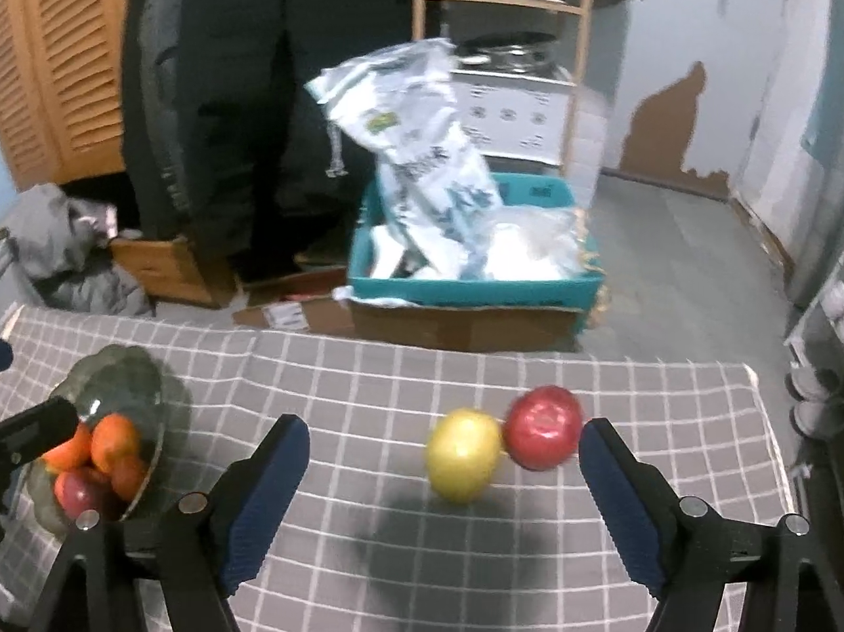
In a vertically flipped version of this photo, is the bowl at (119, 379) on the left or right?
=> left
Should the operator aim the camera further left or right to frame the bowl at (119, 379) in the middle?
=> left
